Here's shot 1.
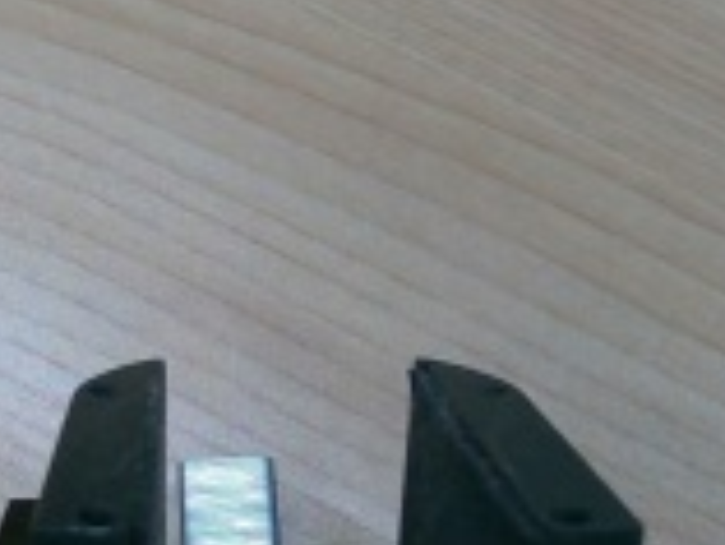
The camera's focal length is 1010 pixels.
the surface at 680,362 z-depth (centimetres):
16
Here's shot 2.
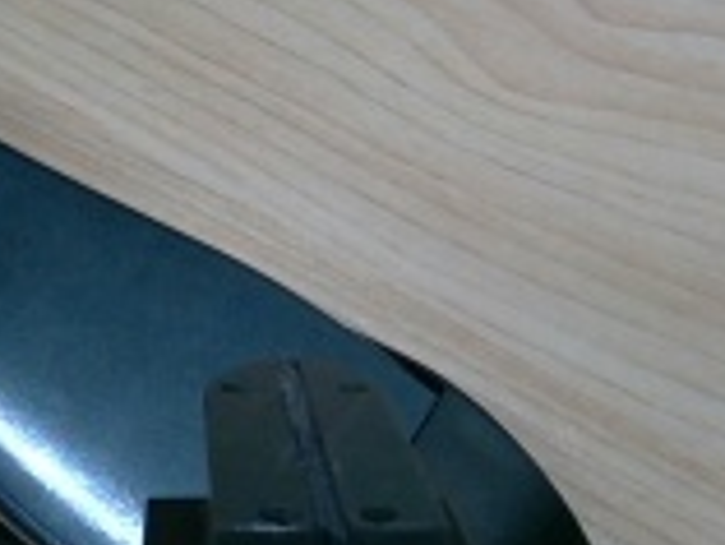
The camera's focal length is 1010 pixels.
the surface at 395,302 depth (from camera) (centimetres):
15
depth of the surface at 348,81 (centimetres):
19
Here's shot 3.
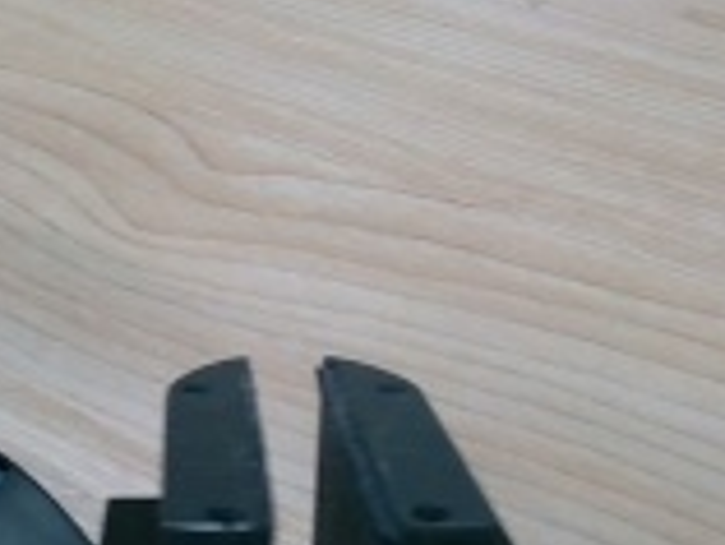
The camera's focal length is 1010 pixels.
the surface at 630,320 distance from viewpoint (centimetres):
20
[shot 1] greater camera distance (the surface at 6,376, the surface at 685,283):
surface at 685,283
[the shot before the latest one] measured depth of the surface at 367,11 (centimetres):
20
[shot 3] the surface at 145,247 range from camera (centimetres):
21
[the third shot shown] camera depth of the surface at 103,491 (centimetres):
17
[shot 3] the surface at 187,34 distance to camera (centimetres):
28
